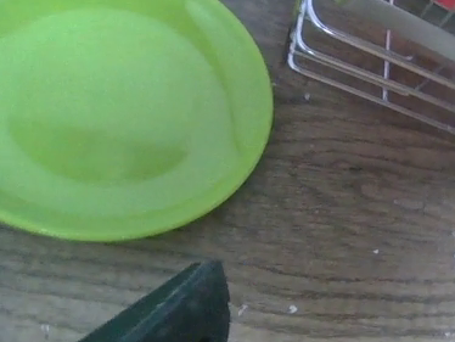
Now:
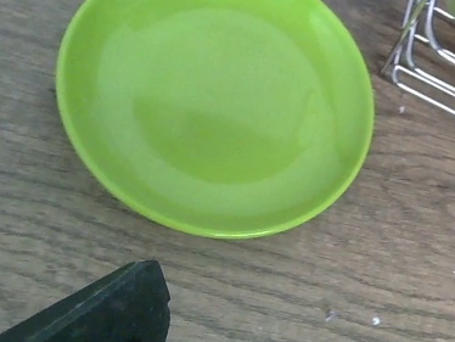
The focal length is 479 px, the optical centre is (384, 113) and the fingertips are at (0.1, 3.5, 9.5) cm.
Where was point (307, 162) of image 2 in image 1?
[201, 155]
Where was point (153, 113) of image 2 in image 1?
[25, 123]
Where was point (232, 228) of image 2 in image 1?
[126, 229]
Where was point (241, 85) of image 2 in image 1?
[123, 84]
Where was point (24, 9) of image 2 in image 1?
out of view
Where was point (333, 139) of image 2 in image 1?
[228, 129]
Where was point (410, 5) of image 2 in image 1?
out of view
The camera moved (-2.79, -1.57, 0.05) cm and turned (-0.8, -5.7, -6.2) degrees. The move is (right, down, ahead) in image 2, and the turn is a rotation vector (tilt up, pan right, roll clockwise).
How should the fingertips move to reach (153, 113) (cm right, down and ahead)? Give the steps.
Match in image 1: (25, 123)
Lens distortion: small
Corrected for the turn = (25, 123) rotated by (0.8, 5.7, 6.2) degrees = (96, 82)
Parallax in x = 96 - 153 = -57 px
Pixels from centre = 96 - 384 = -288 px
Depth = (focal length * move right - pixels from centre * move ahead) / parallax = (479 * (-2.79) - (-288) * 0.05) / (-57) = (-1336.41 - (-14.4)) / (-57) = -1322.01 / (-57) = 23.2 cm
Right of the camera = (x - centre x) * depth / focal length = (153 - 384) * 23.2 / 479 = -11.2 cm
Down from the camera = (y - centre y) * depth / focal length = (113 - 113) * 23.2 / 479 = 0.0 cm
From the fingertips = (right, down, depth) - fingertips = (-11.2, 0.0, 23.2) - (0.1, 3.5, 9.5) = (-11.3, -3.5, 13.7) cm
Between the fingers? no
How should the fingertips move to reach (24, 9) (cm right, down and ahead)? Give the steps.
Match in image 1: out of view, so can't triangulate
Depth by eye ≈ 21.7 cm
Right of the camera ≈ -16.6 cm
Down from the camera ≈ -4.8 cm
From the fingertips = (right, down, depth) - fingertips = (-16.6, -4.8, 21.7) - (0.1, 3.5, 9.5) = (-16.7, -8.3, 12.2) cm
Between the fingers? no
